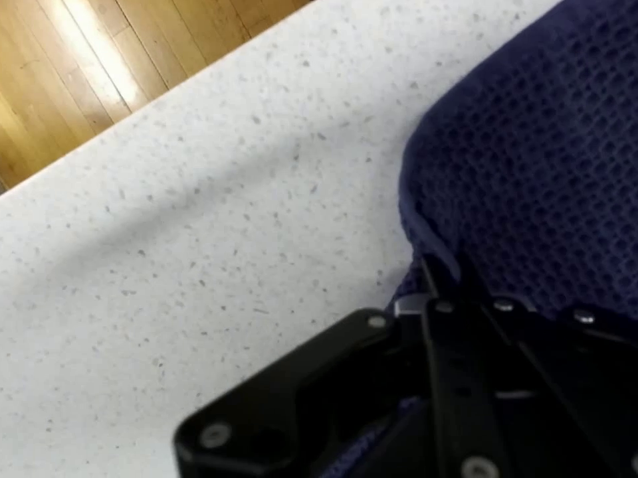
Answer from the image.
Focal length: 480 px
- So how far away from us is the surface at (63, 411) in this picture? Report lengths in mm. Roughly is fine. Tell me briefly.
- Looks like 262 mm.
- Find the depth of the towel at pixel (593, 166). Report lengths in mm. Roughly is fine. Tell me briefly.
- Looks like 141 mm.
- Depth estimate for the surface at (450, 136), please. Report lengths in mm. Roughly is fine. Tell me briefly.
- Looks like 152 mm.
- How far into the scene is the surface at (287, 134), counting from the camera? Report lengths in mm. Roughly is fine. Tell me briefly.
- Looks like 171 mm.
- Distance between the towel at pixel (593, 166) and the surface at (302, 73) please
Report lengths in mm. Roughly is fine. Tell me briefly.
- About 97 mm apart.
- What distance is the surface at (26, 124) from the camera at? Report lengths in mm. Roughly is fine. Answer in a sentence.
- That's 1317 mm.
